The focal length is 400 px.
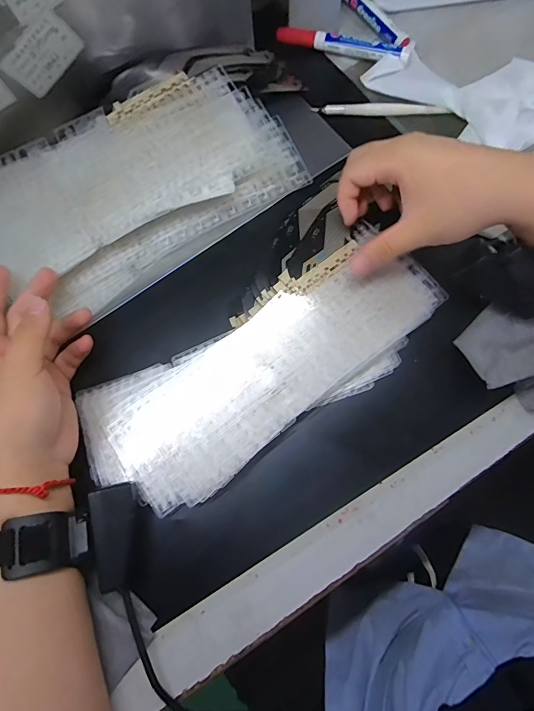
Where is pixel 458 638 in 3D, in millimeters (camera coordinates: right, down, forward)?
(176, 262, 373)

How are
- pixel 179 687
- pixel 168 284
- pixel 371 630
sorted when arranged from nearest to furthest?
1. pixel 179 687
2. pixel 168 284
3. pixel 371 630

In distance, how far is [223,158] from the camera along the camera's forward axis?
34.2cm

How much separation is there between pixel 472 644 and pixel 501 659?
23 mm

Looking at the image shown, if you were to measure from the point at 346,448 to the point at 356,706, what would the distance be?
1.035 feet

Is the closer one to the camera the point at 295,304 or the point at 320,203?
the point at 295,304

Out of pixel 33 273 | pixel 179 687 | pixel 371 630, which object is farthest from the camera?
pixel 371 630

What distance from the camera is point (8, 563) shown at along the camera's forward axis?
0.818 feet

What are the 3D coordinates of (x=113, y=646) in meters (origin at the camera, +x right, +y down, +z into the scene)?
(-0.111, 0.212, 0.294)

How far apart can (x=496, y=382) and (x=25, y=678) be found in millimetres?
359

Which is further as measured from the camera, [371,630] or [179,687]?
[371,630]

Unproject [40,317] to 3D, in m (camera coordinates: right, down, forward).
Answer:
(-0.165, -0.028, 0.294)

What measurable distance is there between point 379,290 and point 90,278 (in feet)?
0.820

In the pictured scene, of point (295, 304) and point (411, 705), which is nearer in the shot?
point (295, 304)

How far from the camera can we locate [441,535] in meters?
0.534

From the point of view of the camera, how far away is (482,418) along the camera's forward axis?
0.322 meters

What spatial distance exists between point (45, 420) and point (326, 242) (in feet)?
0.831

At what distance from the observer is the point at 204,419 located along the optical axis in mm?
313

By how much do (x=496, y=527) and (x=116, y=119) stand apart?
0.654 meters

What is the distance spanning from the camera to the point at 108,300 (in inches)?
14.39

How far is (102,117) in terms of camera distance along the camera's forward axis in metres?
0.347

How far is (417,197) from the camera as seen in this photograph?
0.284 metres

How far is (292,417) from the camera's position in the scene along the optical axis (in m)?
0.310
